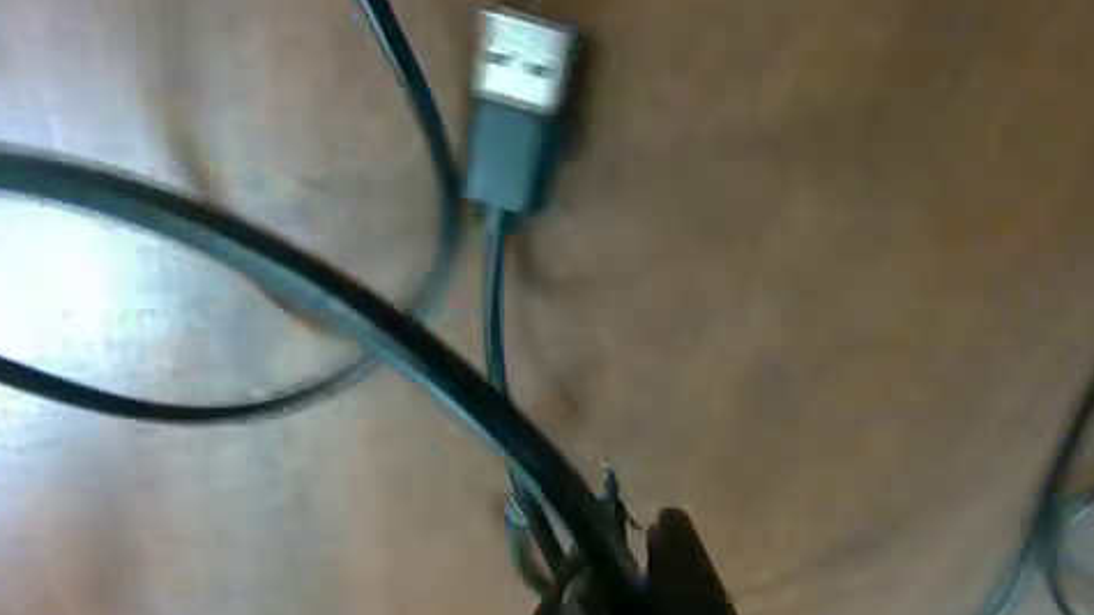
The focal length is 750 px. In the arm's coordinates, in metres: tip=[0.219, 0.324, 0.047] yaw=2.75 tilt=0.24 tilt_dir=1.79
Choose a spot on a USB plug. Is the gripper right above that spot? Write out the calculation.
USB plug: pixel (519, 86)
Where the gripper would land: (606, 269)
Offset right in the picture ≈ -0.013 m
Offset up in the picture ≈ 0.039 m
Picture right, in the arm's axes = (cos(yaw), sin(yaw)) = (cos(2.75), sin(2.75)) = (-0.924, 0.382)
Picture up, in the arm's axes = (-sin(yaw), cos(yaw)) = (-0.382, -0.924)
Move = offset right · picture right + offset up · picture up = -0.013 · (-0.924, 0.382) + 0.039 · (-0.382, -0.924) = (-0.003, -0.041) m
Target = tip + move = (0.219, 0.324) + (-0.003, -0.041) = (0.216, 0.283) m
Distance to move = √((-0.003)² + (-0.041)²) = 0.041 m
Lined up (within 0.02 m)? 0.041 ≥ 0.02, so no
